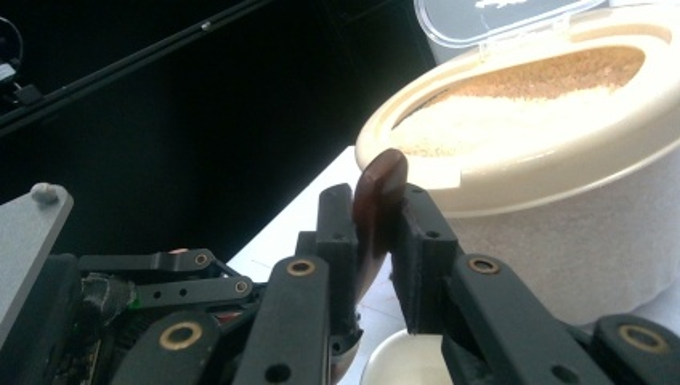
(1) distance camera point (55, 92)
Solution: 87.7 cm
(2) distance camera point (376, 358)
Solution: 19.8 cm
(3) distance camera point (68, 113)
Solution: 89.4 cm
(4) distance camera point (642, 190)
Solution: 15.9 cm
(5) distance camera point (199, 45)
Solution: 111.0 cm
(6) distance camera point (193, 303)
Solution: 14.2 cm
